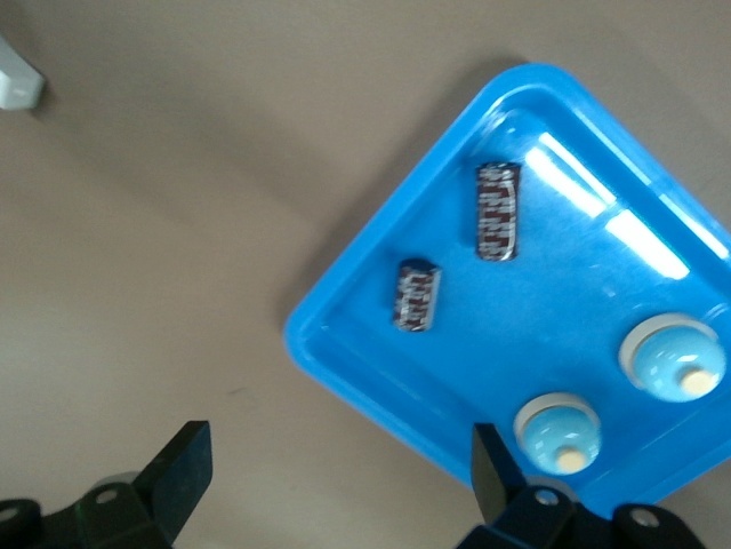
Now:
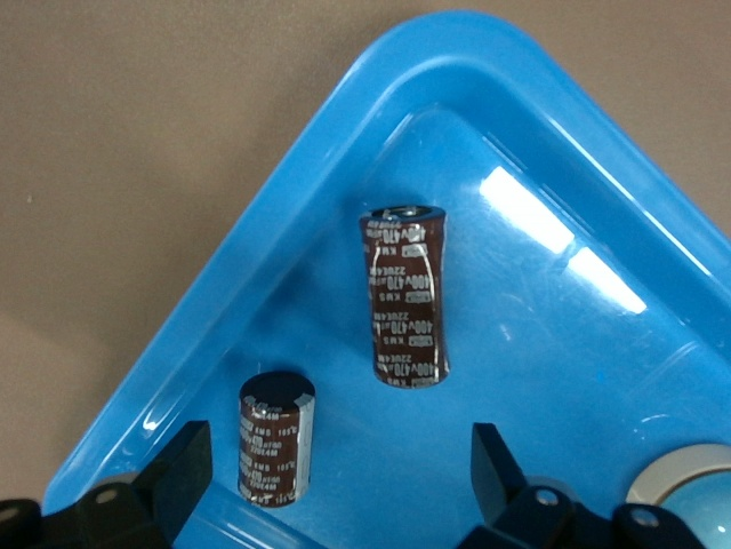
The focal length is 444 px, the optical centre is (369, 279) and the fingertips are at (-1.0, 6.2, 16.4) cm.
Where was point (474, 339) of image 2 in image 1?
[531, 240]
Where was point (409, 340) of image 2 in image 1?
[498, 233]
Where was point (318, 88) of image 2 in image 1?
[454, 98]
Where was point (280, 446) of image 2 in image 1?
[423, 294]
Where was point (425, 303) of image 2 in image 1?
[508, 213]
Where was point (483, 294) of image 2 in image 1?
[539, 213]
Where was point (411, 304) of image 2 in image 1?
[501, 213]
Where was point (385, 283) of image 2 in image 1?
[487, 202]
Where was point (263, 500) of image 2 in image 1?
[409, 327]
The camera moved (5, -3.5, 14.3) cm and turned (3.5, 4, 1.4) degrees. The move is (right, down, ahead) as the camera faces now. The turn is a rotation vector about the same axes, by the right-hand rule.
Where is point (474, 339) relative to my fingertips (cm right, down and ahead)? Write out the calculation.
Match in image 1: (531, 240)
Lens distortion: small
Without the rotation = (531, 240) rotated by (-3.5, -4, -1.4) degrees = (496, 264)
Parallax in y = 264 - 339 = -75 px
Pixels from centre = 264 - 279 = -15 px
Depth = (focal length × move down - pixels from centre × move ahead) / parallax = (444 × (-3.5) - (-15) × 14.3) / (-75) = (-1554 - (-214.5)) / (-75) = -1339.5 / (-75) = 17.9 cm
Right of the camera = (x - centre x) × depth / focal length = (474 - 369) × 17.9 / 444 = 4.2 cm
Down from the camera = (y - centre y) × depth / focal length = (339 - 279) × 17.9 / 444 = 2.4 cm
Offset = (right, down, depth) - fingertips = (4.2, 2.4, 17.9) - (-1.0, 6.2, 16.4) = (5.2, -3.8, 1.5) cm
Between the fingers? no
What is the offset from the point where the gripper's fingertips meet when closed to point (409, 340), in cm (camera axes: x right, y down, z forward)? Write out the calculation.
Match in image 1: (498, 233)
Lens distortion: small
Without the rotation = (498, 233) rotated by (-3.5, -4, -1.4) degrees = (464, 258)
Parallax in y = 258 - 340 = -82 px
Pixels from centre = 258 - 279 = -21 px
Depth = (focal length × move down - pixels from centre × move ahead) / parallax = (444 × (-3.5) - (-21) × 14.3) / (-82) = (-1554 - (-300.3)) / (-82) = -1253.7 / (-82) = 15.3 cm
Right of the camera = (x - centre x) × depth / focal length = (409 - 369) × 15.3 / 444 = 1.4 cm
Down from the camera = (y - centre y) × depth / focal length = (340 - 279) × 15.3 / 444 = 2.1 cm
Offset = (right, down, depth) - fingertips = (1.4, 2.1, 15.3) - (-1.0, 6.2, 16.4) = (2.4, -4.1, -1.1) cm
Between the fingers? no
